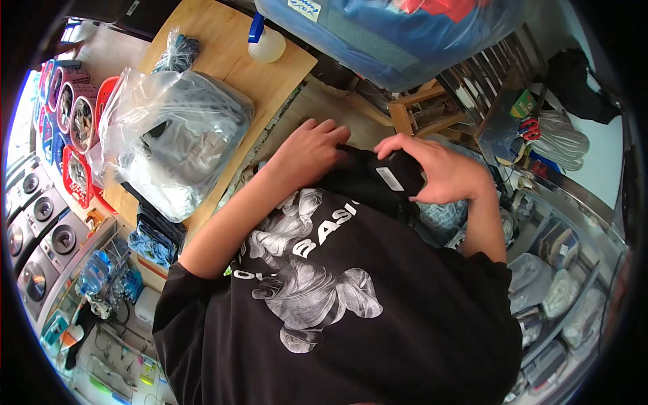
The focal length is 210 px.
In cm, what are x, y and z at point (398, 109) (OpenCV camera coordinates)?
(23.6, -28.0, 57.9)

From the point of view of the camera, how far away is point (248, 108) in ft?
1.568

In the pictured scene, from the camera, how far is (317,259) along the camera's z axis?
8.17 inches

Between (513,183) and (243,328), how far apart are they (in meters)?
1.060

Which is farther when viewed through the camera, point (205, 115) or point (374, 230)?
point (205, 115)

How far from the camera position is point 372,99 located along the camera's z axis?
86.5 cm

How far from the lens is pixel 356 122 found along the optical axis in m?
1.377

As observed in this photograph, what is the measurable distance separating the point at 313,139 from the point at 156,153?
41.5 cm

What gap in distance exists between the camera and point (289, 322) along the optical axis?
0.560ft

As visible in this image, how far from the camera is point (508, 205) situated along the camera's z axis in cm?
93.4

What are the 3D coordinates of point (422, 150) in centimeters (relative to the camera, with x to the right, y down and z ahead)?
(13.2, -6.3, 24.9)

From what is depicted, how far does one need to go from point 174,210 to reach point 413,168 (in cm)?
60.7

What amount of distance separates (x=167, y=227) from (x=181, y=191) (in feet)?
1.047

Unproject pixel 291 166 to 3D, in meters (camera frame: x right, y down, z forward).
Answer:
(-0.047, -0.047, 0.299)

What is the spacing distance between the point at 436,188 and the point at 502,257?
0.191 m

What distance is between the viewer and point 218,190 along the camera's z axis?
0.671 m

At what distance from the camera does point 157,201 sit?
431mm

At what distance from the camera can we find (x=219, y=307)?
221 millimetres

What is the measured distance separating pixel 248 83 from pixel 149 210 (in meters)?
0.596
